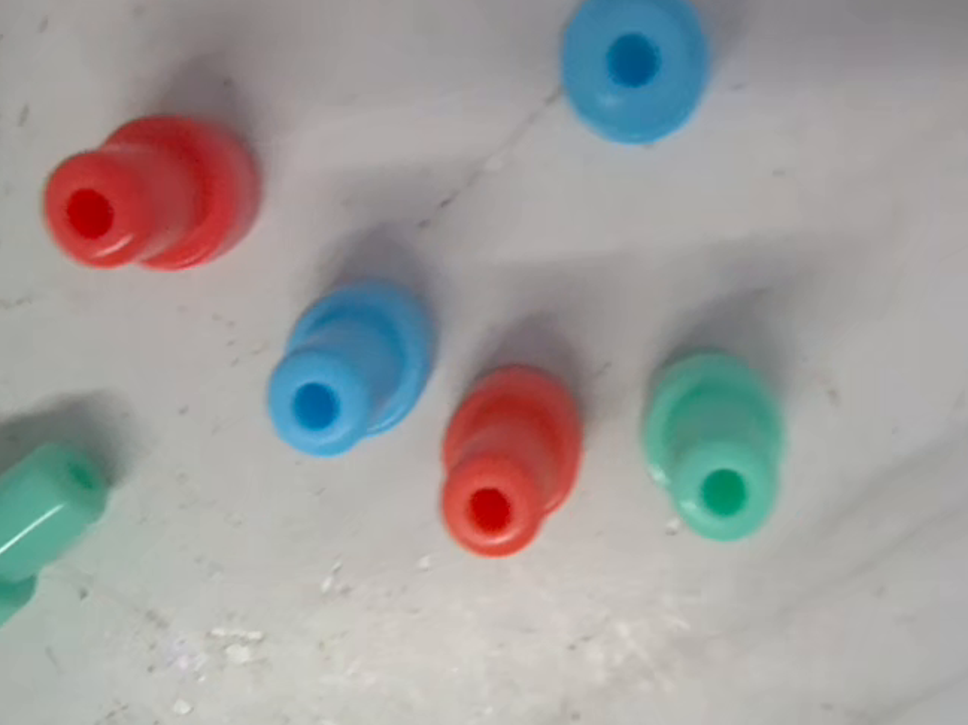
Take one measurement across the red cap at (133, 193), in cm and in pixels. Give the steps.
Actual size ≈ 3.7 cm
Opposite edges: (44, 193), (258, 193)
Size in the image = 258 − 44 = 214 px
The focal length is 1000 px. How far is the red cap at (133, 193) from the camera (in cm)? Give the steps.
Depth = focal length × actual size ÷ size in the image = 1000 × 3.7 ÷ 214 = 17.3 cm
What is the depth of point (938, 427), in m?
0.198
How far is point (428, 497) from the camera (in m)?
0.207
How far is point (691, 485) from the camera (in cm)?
16.2
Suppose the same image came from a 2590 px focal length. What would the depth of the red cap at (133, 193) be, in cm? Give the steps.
Depth = focal length × actual size ÷ size in the image = 2590 × 3.7 ÷ 214 = 44.8 cm
